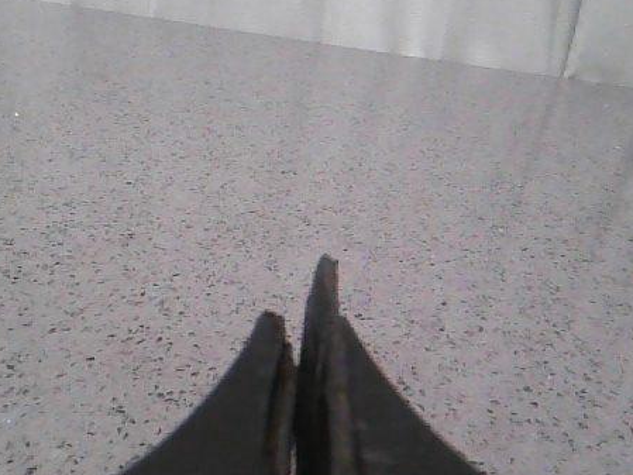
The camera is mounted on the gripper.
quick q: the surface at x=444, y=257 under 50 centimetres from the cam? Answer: Yes
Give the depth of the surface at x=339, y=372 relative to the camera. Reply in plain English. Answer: The depth of the surface at x=339, y=372 is 9.7 centimetres.
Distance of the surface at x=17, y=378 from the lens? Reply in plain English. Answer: The camera sees the surface at x=17, y=378 at a depth of 22.2 centimetres.
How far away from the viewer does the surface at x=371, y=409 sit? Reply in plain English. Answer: The range from the camera to the surface at x=371, y=409 is 8.7 centimetres.
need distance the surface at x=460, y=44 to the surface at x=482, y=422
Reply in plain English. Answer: The segment joining the surface at x=460, y=44 and the surface at x=482, y=422 has a length of 56.9 centimetres.
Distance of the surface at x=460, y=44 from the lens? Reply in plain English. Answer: The z-distance from the camera to the surface at x=460, y=44 is 72.7 centimetres.
